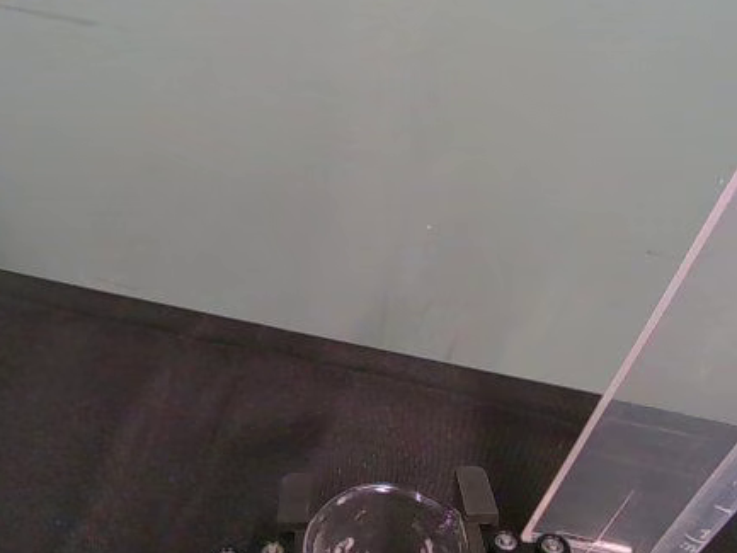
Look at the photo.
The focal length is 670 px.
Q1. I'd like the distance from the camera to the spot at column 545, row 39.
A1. 55.4 centimetres

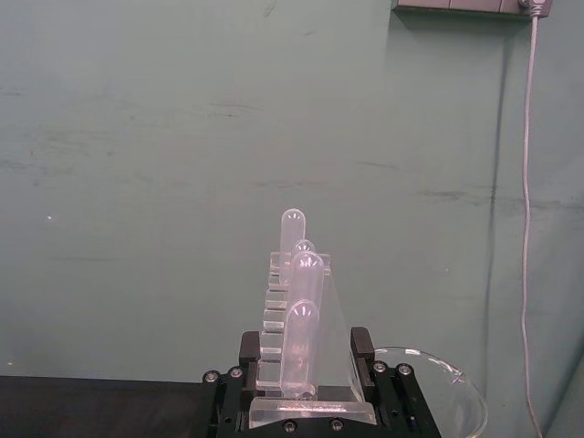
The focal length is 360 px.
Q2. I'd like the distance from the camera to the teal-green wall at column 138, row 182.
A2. 69.0 centimetres

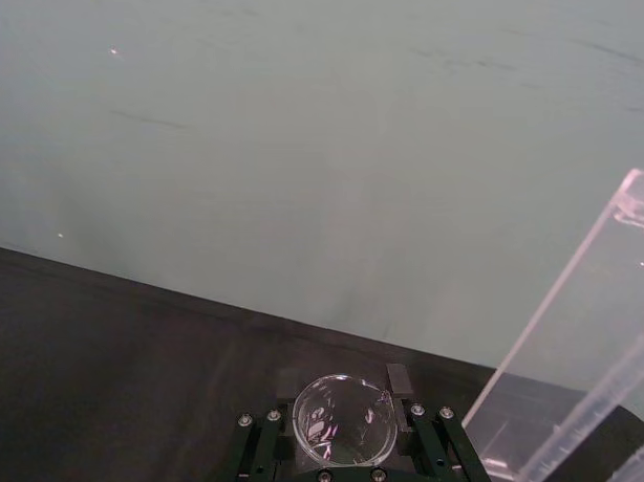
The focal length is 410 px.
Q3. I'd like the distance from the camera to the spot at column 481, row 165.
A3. 58.6 centimetres

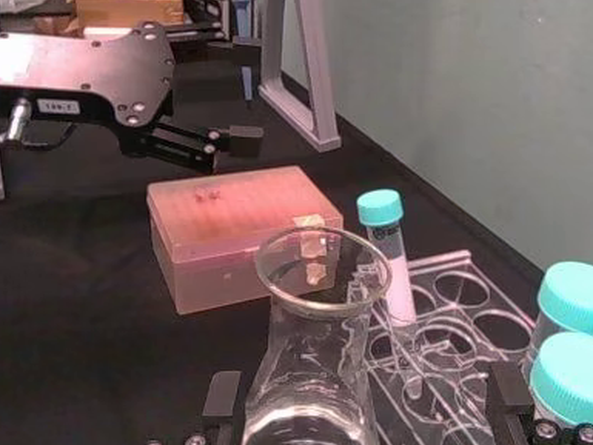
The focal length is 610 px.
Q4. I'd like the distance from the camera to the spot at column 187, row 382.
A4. 35.4 centimetres

